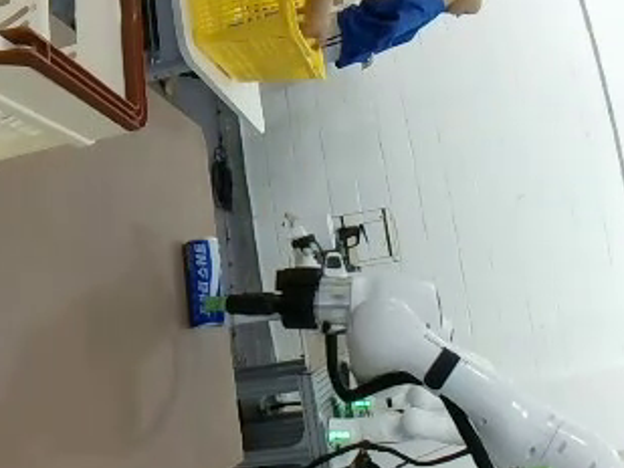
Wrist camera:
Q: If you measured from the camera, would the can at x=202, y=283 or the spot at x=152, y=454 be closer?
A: the spot at x=152, y=454
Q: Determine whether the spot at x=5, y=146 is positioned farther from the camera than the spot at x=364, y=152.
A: no
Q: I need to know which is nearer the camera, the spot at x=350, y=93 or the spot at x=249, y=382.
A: the spot at x=249, y=382
